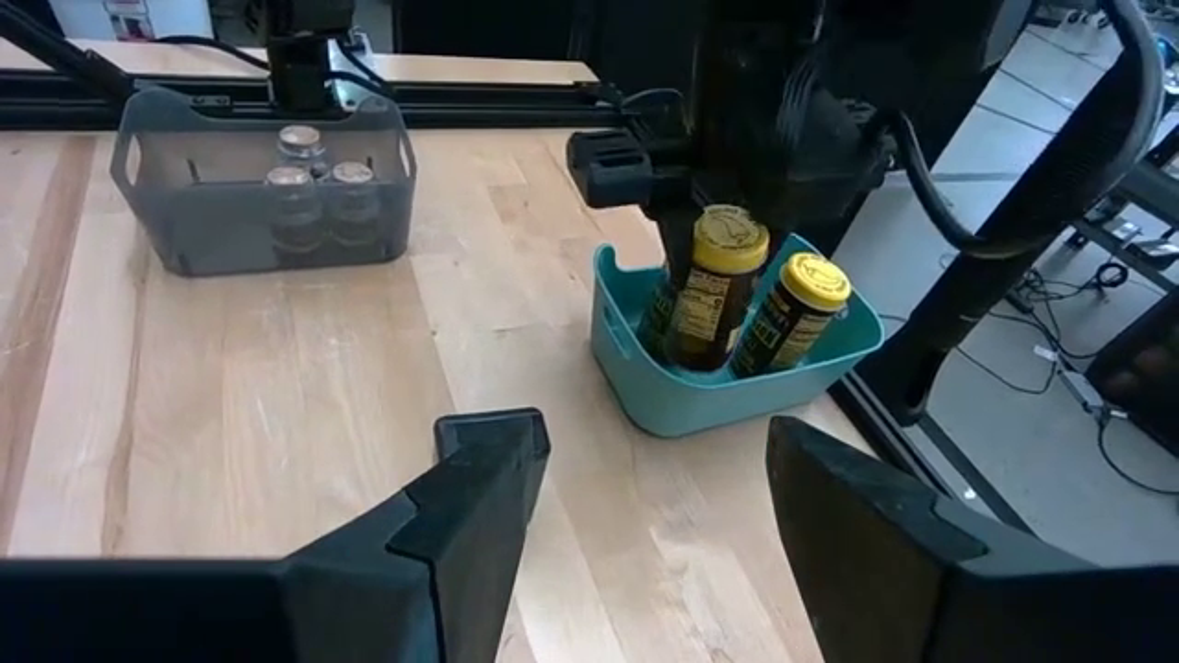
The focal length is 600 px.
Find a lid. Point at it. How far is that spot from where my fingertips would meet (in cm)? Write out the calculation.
Where the fingertips would meet: at (649, 436), depth ~ 10.9 cm
Lid: at (723, 242), depth ~ 34.8 cm
Forward = object depth - fingertip depth = 34.8 - 10.9 = 23.9 cm
Right of the fingertips ~ 6.6 cm
Down from the fingertips ~ -7.3 cm
Distance = sqrt(forward**2 + right**2 + down**2) = sqrt(23.9**2 + 6.6**2 + (-7.3)**2) = 25.8 cm
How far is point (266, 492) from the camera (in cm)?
34.3
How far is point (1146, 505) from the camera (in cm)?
169.2
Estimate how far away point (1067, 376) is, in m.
2.06
